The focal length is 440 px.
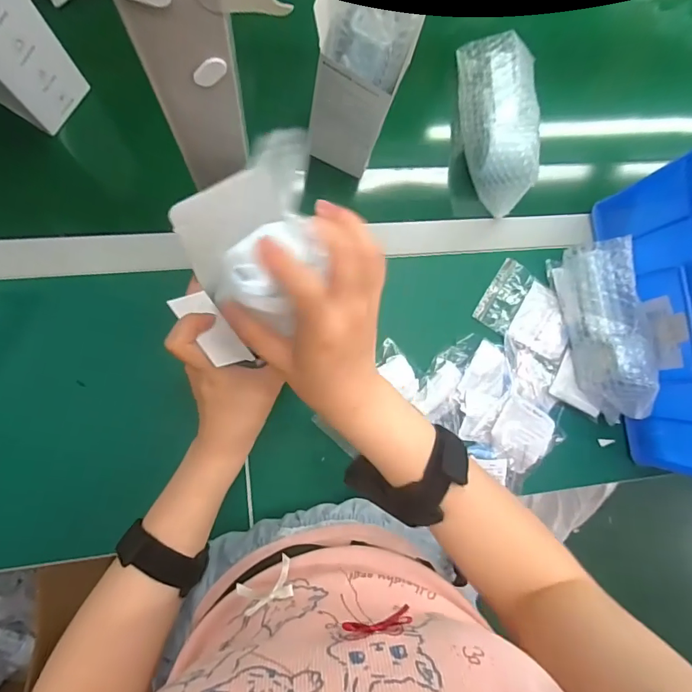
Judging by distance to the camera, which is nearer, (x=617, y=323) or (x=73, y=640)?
(x=73, y=640)

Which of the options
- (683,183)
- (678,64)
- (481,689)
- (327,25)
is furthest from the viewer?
(678,64)

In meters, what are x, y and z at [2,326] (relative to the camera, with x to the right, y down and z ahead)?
(-0.363, -0.020, 0.467)

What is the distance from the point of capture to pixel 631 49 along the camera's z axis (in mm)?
1129

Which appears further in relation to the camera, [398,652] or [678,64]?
[678,64]

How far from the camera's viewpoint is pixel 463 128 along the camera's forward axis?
0.536 m

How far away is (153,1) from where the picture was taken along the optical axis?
0.506 feet

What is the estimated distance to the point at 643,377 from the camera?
0.471 metres

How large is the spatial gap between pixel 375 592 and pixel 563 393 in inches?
13.55

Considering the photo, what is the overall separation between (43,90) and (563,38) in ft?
4.390

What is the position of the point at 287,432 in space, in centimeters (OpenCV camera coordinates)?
(-6.6, 9.7, 49.5)

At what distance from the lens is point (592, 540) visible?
4.412ft

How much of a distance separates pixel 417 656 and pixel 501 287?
0.429m

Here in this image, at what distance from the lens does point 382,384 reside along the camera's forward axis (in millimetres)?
302

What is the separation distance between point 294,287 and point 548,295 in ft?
1.357

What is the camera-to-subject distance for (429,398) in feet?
1.651

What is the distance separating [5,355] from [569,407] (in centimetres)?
64.1

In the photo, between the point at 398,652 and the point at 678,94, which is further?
the point at 678,94

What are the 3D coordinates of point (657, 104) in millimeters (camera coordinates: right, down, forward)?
(791, -613, 1123)

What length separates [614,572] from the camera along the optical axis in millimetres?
1382

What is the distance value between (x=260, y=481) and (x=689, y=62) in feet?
4.373

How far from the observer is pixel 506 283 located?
0.540m

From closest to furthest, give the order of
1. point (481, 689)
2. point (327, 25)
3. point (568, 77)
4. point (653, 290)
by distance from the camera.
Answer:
point (481, 689), point (327, 25), point (653, 290), point (568, 77)
